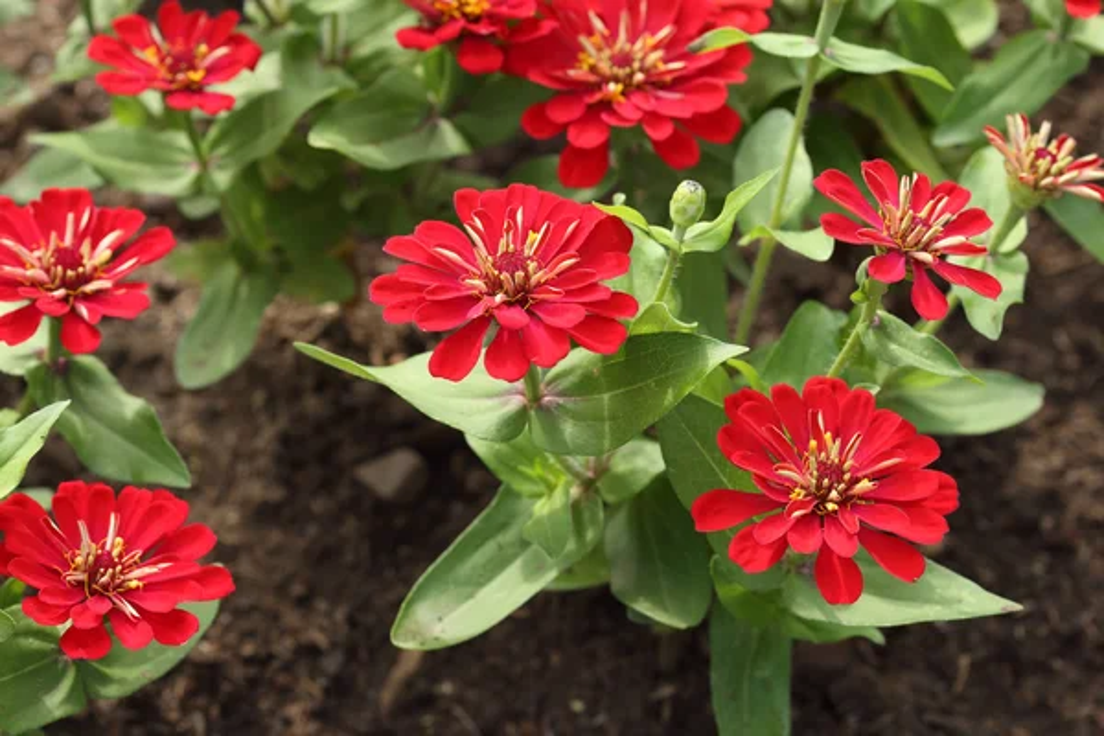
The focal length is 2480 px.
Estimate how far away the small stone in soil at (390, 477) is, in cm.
76.5
